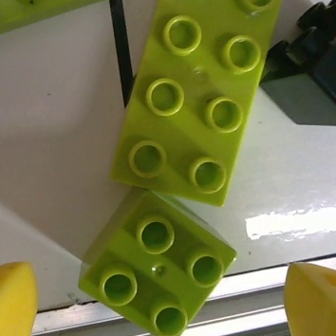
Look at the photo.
fingertip offset to the small green brick at pixel (157,266) = left: 0.000 metres, up: 0.001 metres, forward: 0.004 metres
